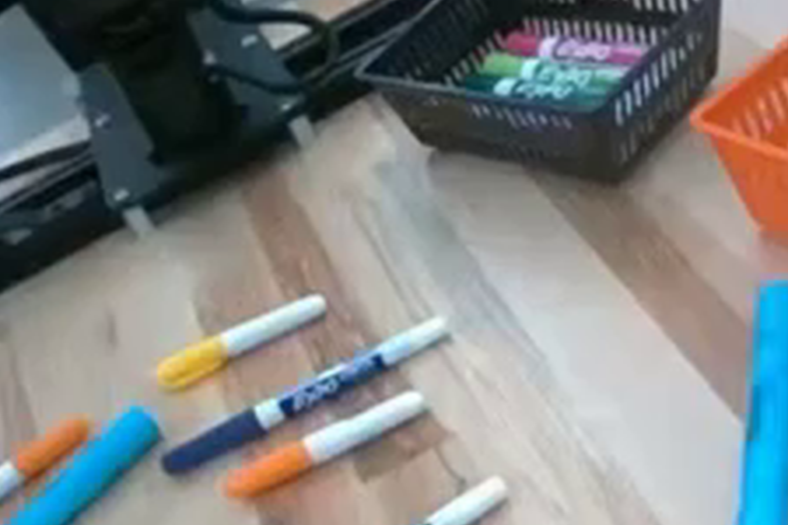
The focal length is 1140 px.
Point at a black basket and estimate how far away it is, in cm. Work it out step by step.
Position in the image: (639, 1)
Edge pixels: (373, 59), (712, 74)
Span in the image = sqrt((712 - 373)^2 + (74 - 59)^2) = 339 px
Real span: about 16.9 cm
Depth = focal length * real span / span in the image = 1140 * 16.9 / 339 = 56.8 cm
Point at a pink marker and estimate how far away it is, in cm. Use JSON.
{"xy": [530, 47], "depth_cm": 59.3}
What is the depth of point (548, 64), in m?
0.572
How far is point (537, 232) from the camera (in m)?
0.514
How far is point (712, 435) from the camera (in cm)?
39.9
